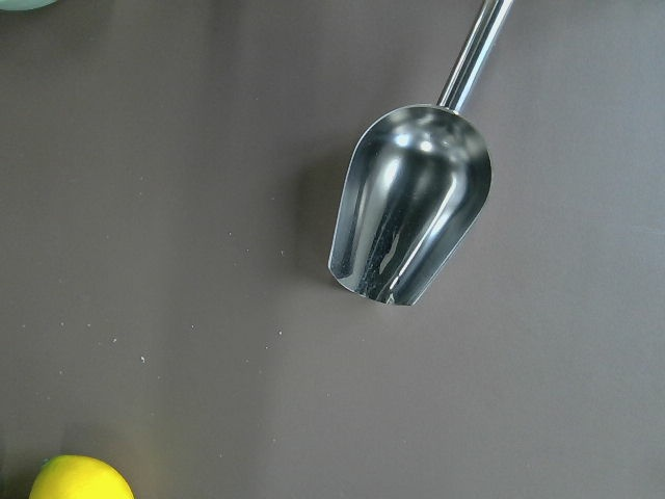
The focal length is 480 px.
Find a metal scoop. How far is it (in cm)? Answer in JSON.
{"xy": [419, 177], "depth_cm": 34.8}
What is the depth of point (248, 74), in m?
0.372
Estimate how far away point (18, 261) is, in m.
0.388
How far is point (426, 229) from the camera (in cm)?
34.7
